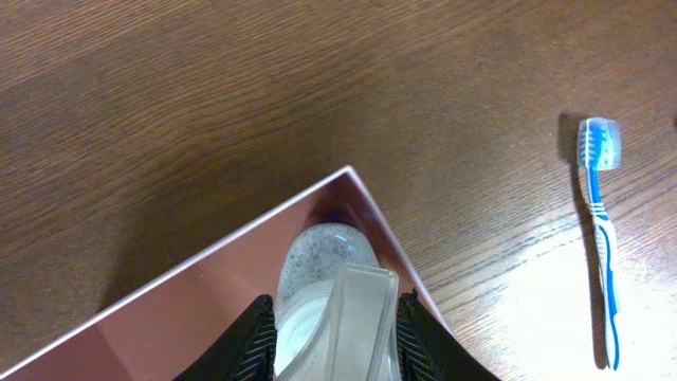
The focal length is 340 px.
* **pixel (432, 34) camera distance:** 25 centimetres
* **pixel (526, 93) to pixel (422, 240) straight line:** 13 centimetres
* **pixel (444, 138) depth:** 25 centimetres
